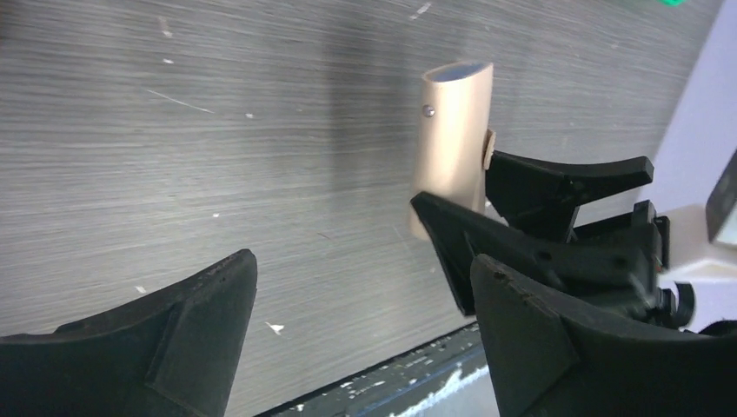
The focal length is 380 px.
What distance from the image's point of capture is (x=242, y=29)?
0.227 metres

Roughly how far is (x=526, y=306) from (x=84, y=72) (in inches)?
9.08

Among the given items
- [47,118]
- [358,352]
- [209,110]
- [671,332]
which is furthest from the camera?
[358,352]

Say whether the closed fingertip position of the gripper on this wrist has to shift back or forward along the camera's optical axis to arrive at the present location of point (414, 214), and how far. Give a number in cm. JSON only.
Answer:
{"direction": "forward", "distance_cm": 9.6}

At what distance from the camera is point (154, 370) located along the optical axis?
0.077 meters

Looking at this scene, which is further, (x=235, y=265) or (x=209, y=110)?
(x=209, y=110)

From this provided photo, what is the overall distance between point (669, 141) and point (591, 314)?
33.66 inches

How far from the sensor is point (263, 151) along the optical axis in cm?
26.4

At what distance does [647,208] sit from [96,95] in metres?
0.317

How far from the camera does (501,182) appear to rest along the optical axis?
0.905 feet

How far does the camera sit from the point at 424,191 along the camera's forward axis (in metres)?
0.228

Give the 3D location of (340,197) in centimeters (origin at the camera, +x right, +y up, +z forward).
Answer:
(-2.4, 1.1, 31.8)

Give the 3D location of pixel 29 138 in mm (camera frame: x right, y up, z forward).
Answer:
(-172, 37, 189)

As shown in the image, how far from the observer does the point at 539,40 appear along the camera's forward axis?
0.391m

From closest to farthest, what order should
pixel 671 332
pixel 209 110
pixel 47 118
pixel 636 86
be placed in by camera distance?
1. pixel 671 332
2. pixel 47 118
3. pixel 209 110
4. pixel 636 86

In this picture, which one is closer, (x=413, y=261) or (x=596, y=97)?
(x=413, y=261)

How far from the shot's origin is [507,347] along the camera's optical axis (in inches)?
4.24

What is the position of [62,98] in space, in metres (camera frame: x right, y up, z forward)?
(-0.157, 0.058, 0.190)

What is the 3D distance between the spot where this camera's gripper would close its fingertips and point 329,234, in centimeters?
18.2

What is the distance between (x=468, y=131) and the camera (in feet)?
0.688

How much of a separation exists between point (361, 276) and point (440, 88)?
0.733 feet

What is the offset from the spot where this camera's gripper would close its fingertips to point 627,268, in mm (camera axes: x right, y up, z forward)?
(118, -8, 16)

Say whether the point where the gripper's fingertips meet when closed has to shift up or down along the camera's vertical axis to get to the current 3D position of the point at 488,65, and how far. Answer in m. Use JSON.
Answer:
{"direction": "up", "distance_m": 0.097}

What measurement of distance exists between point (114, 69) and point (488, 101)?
0.670 feet

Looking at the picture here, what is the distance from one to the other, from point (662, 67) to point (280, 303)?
68.3 centimetres

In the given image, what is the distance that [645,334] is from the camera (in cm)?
6.4

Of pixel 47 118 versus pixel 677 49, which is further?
pixel 677 49
